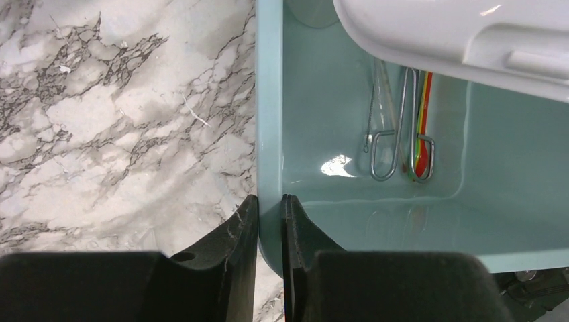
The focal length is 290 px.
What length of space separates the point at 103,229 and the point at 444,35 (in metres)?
0.309

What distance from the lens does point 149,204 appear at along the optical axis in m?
0.279

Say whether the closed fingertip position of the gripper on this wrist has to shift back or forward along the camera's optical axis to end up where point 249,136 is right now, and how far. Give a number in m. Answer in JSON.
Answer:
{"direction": "forward", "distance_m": 0.135}

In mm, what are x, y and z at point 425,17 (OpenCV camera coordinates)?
(48, -50, 99)

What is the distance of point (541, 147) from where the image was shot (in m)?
0.228

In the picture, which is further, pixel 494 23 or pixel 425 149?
pixel 425 149

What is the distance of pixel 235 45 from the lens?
0.270 m

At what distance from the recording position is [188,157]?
0.914 feet

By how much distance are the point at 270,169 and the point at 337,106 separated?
0.571 ft

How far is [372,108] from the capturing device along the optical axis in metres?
0.292

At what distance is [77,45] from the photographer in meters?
0.251

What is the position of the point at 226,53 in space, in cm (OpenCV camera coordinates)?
(-5.7, -10.4, 27.0)

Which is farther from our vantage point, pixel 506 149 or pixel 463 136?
pixel 463 136

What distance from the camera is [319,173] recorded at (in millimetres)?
292

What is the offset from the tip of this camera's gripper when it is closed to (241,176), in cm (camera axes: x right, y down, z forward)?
(-3.8, -0.7, 13.9)

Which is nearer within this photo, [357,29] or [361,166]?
[357,29]

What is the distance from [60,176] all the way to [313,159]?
23.6 cm

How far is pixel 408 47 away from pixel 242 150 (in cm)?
20.3

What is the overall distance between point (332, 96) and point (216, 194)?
0.490ft

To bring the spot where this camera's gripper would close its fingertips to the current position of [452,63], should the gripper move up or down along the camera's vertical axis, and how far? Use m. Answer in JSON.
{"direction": "up", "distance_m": 0.055}

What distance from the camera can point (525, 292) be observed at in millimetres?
355

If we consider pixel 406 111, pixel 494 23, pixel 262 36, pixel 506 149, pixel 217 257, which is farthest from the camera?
pixel 406 111

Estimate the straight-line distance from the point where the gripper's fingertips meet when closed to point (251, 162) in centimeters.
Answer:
14.3

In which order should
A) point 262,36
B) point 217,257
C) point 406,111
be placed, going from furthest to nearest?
point 406,111, point 262,36, point 217,257

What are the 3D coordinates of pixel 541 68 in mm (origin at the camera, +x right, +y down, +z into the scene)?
(83, -31, 95)

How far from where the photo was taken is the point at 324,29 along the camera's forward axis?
0.901 feet

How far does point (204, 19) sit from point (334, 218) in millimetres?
215
